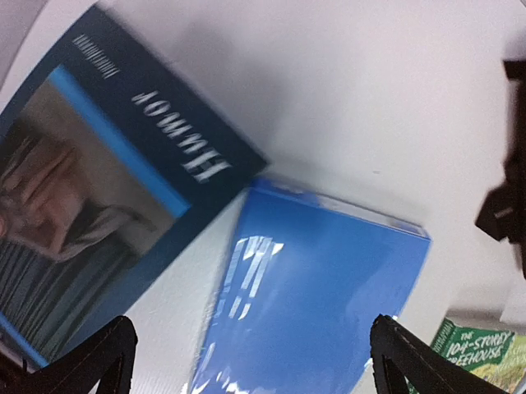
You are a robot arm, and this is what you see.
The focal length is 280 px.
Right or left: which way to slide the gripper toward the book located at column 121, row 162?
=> Hmm, left.
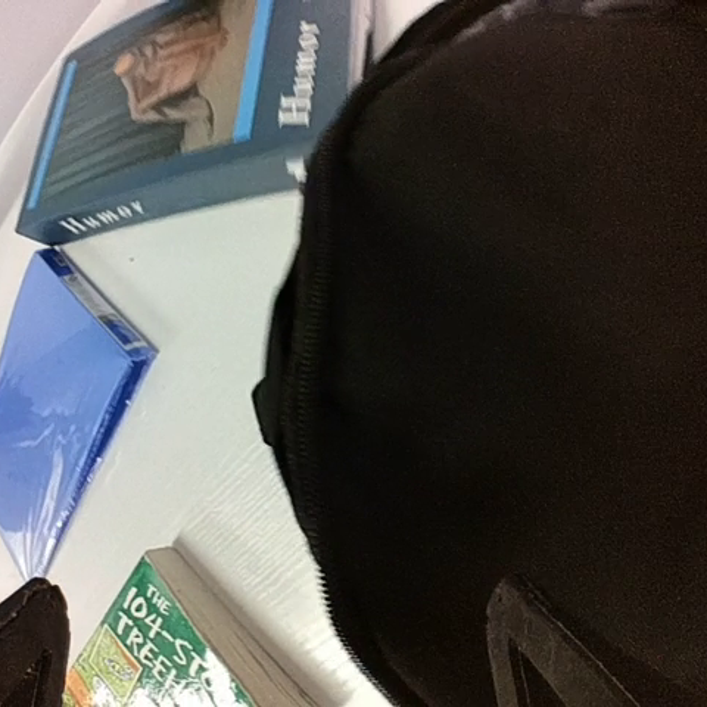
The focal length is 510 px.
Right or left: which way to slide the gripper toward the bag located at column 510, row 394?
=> Hmm, right.
